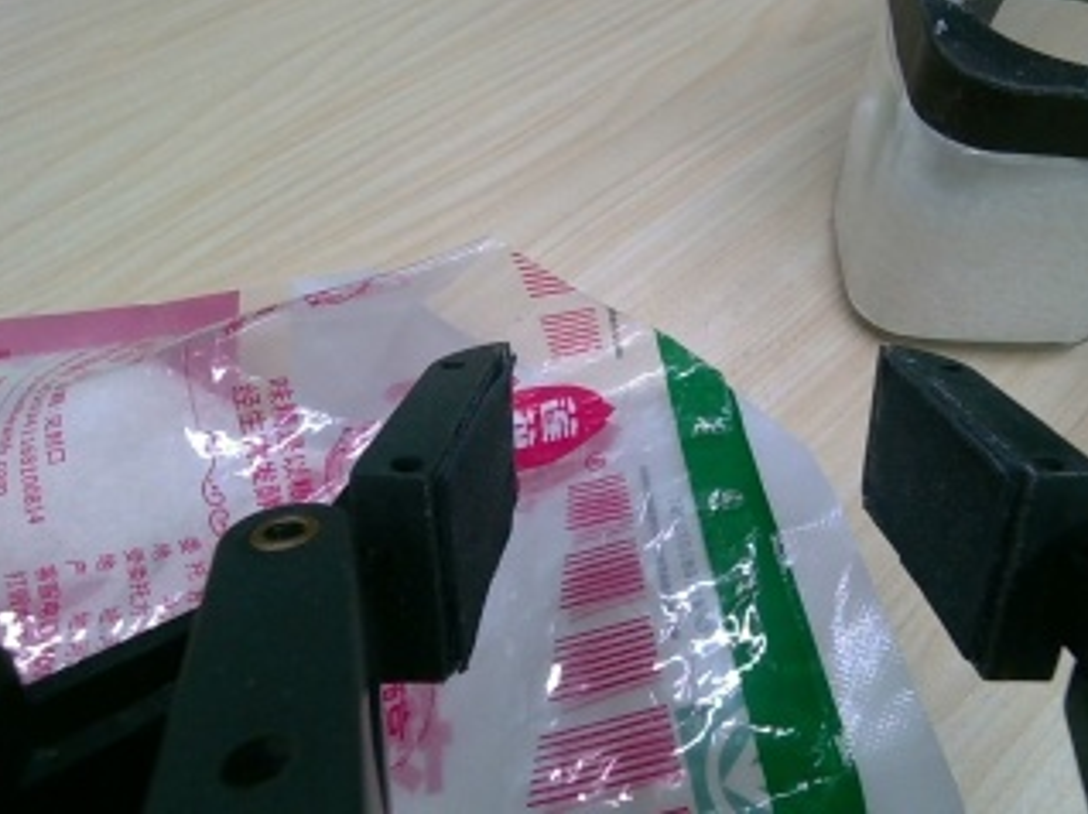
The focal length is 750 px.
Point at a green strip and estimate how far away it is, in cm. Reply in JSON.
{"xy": [809, 771], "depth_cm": 9.6}
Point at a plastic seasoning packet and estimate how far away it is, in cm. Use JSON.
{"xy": [685, 685], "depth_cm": 10.5}
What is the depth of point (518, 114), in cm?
26.3
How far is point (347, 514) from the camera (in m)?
0.073
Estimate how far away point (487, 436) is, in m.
0.092
